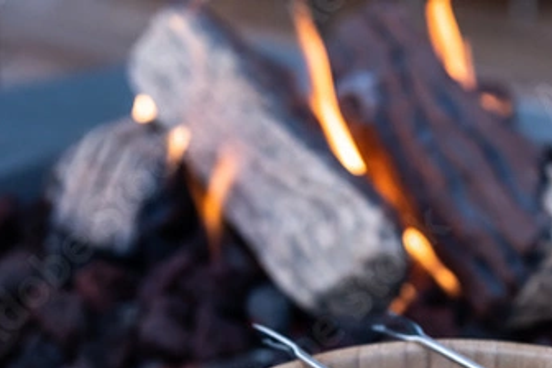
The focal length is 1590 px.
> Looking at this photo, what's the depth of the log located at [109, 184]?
The camera is 871 mm from the log located at [109, 184].
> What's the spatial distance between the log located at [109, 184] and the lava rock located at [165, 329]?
Roughly 122 mm.
